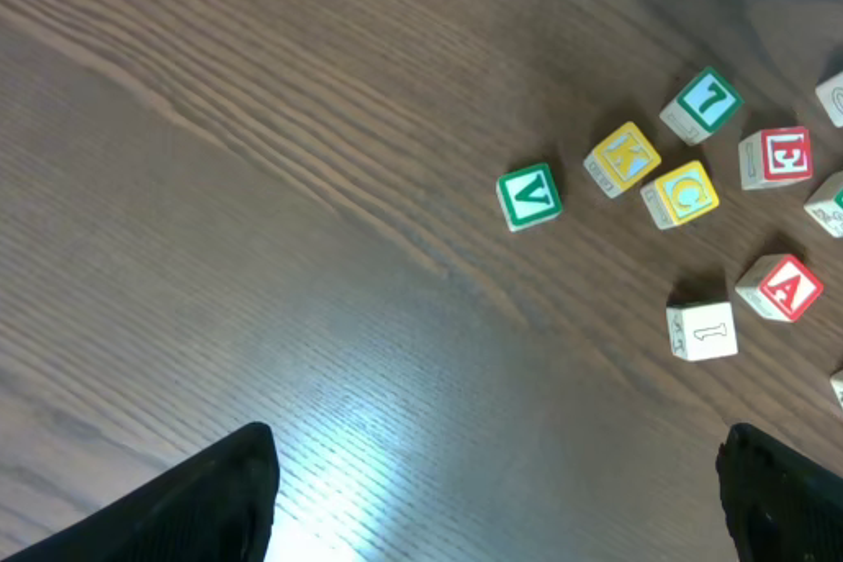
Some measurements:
For 'the gripper does not have the yellow-faced cube seen at (622, 159) on its ___ side' to be inaccurate in the camera view, which word goes in the blank, right or left? Answer in JSON. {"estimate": "right"}
Poking the yellow-faced cube seen at (622, 159) so it drifts away from the red-lettered block seen at (778, 285): left or right side, as the camera sees it? Answer in JSON. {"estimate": "right"}
If the image gets a direction arrow showing which way the red-lettered block seen at (778, 285) must move to reach the gripper, does it point right or left? Answer in JSON. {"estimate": "left"}
Printing this photo line by line beginning at the top, would the red-lettered block seen at (778, 285) start printing earlier than the yellow-faced cube seen at (622, 159)? Answer in JSON. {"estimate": "no"}
